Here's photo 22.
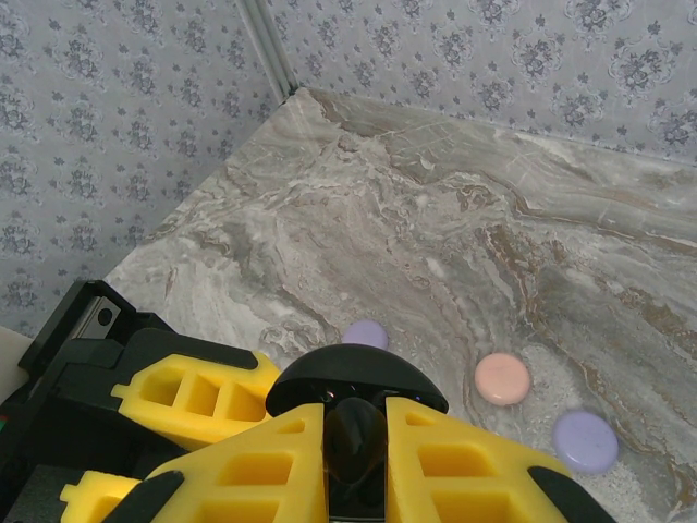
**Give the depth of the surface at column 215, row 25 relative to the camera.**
71.3 centimeters

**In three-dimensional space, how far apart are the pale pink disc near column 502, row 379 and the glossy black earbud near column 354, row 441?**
35.5 centimeters

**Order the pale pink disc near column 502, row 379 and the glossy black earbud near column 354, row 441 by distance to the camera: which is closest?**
the glossy black earbud

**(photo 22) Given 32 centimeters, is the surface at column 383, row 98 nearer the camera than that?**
no

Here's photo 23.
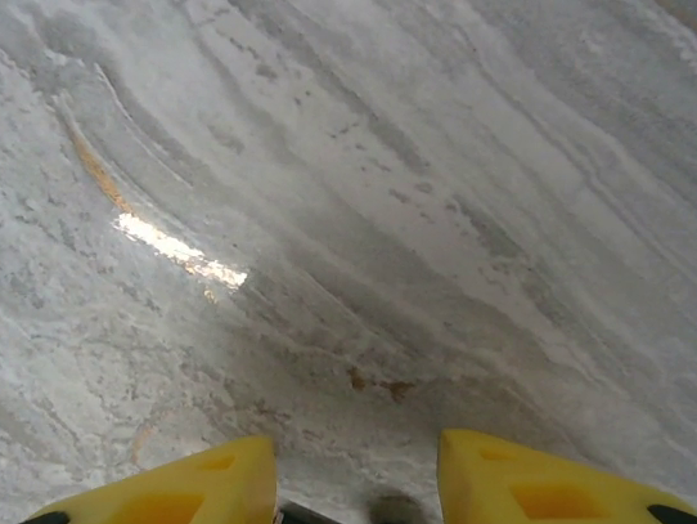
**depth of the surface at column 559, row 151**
7.4 centimeters

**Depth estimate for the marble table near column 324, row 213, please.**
8.2 centimeters

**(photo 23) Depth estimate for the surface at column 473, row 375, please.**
8.8 centimeters

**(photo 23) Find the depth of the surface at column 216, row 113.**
8.0 centimeters

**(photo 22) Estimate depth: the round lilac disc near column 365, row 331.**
46.1 centimeters

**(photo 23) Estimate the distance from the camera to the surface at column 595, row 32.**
6.9 centimeters

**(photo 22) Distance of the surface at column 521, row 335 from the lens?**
43.4 centimeters

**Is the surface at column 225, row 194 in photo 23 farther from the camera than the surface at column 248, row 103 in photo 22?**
no

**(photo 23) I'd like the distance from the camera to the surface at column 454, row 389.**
8.9 centimeters

